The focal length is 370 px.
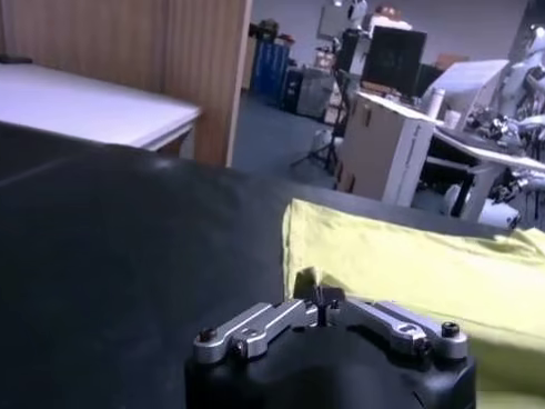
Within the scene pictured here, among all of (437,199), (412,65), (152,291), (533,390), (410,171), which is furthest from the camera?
(437,199)

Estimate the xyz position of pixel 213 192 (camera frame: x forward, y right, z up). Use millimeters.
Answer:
(534, -83, 17)

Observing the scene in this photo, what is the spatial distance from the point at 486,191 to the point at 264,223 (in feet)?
4.568

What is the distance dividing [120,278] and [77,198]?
167 mm

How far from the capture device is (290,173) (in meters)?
3.314

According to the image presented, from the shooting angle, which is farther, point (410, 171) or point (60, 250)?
point (410, 171)

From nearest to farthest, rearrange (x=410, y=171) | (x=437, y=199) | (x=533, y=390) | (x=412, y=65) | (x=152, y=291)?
(x=533, y=390), (x=152, y=291), (x=410, y=171), (x=412, y=65), (x=437, y=199)

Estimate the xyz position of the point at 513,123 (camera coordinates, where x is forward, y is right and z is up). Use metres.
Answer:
(2.387, 1.673, 0.559)

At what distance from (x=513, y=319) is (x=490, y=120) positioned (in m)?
2.694

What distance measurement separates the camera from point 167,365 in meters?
0.252

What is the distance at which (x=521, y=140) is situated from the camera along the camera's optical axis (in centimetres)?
256.3

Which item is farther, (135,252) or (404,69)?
(404,69)

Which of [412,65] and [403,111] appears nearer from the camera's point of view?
[403,111]

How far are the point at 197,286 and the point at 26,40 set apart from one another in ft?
4.539

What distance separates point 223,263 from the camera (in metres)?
0.374

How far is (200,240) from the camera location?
0.407 meters

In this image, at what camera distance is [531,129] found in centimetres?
238.1

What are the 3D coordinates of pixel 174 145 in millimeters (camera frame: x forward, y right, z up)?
(1199, -309, 190)

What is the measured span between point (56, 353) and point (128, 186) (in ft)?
0.940

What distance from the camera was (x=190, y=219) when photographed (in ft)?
1.472

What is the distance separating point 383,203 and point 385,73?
1.756m

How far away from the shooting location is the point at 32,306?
0.281 metres

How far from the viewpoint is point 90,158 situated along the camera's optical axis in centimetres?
56.7
